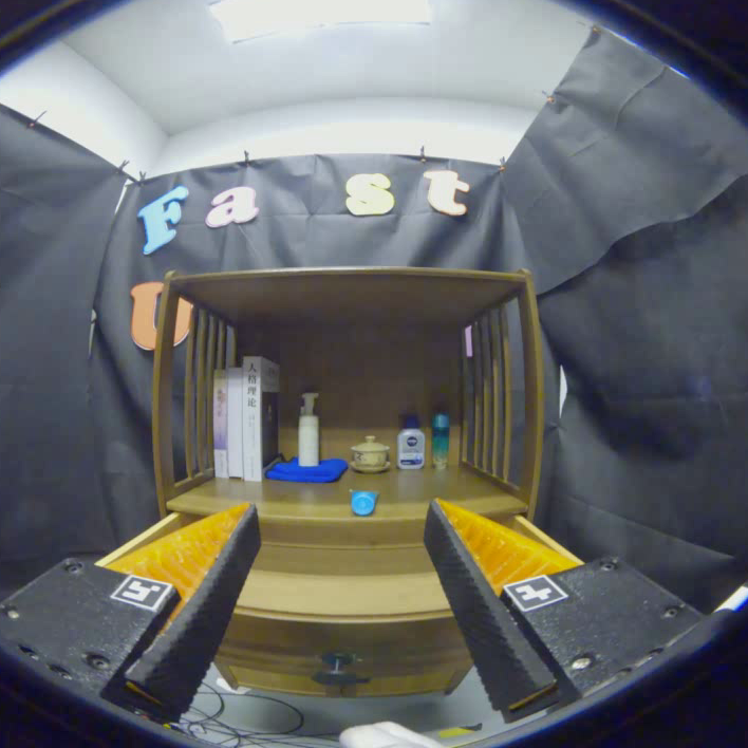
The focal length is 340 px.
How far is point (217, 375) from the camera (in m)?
0.62
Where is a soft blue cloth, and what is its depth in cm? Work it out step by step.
Pixel: (284, 471)
Endpoints: (267, 470), (344, 470)
Size in pixels = 344 - 267 = 77 px
True size ≈ 15.2 cm
Distance from the camera = focal length * true size / size in pixels = 340 * 15.2 / 77 = 67.1 cm
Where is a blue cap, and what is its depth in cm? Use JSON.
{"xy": [365, 498], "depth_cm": 43.5}
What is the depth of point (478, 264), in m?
1.15
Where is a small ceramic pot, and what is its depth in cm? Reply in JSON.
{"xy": [369, 453], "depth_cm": 68.4}
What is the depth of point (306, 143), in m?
1.27
